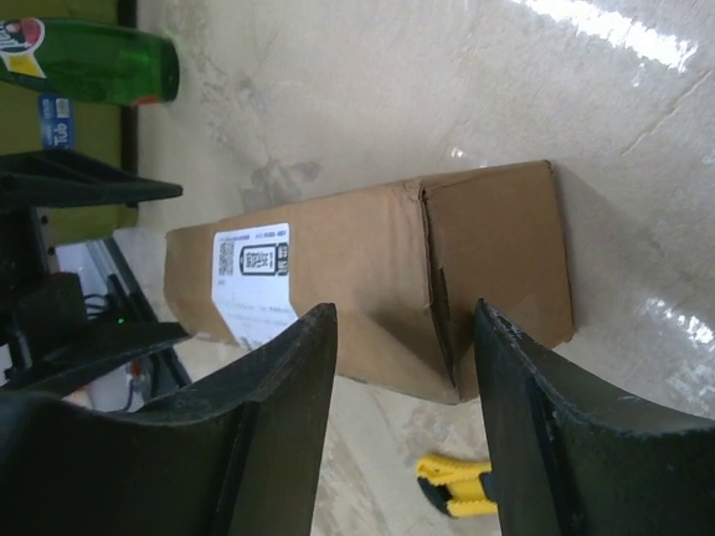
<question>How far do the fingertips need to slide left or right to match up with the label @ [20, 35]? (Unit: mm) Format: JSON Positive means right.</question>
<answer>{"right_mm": -289}</answer>
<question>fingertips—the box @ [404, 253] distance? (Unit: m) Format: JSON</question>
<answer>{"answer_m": 0.020}</answer>
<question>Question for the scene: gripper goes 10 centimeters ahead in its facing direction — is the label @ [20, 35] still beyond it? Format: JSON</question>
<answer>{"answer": true}</answer>
